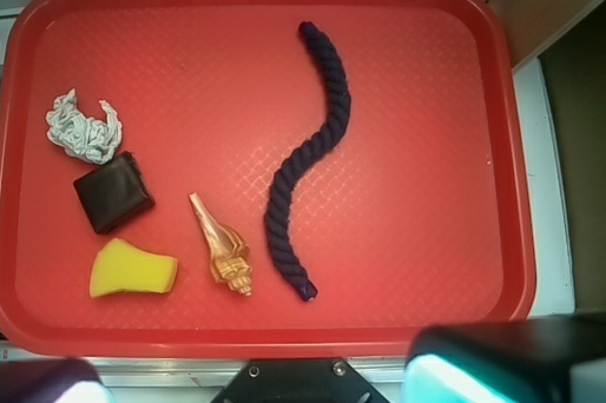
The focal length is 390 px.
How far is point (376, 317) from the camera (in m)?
0.282
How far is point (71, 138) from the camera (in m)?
0.275
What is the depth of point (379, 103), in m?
0.303
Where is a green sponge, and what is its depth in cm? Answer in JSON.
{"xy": [131, 270], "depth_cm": 25.9}
